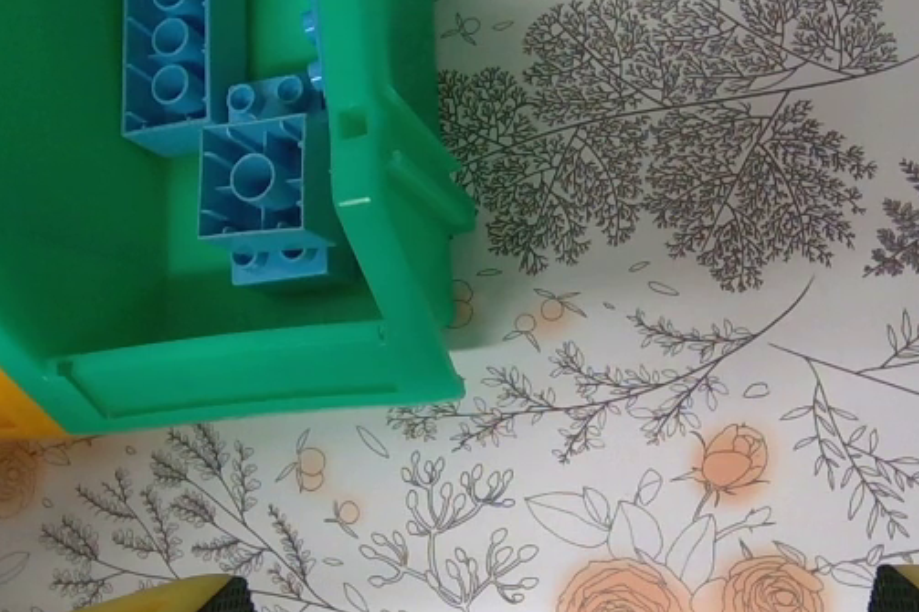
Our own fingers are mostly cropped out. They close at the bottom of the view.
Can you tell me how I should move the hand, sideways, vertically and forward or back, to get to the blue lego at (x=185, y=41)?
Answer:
115 millimeters left, 61 millimeters up and 170 millimeters forward.
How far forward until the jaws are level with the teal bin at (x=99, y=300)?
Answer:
About 127 millimeters, forward only.
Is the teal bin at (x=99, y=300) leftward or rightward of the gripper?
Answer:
Should be left.
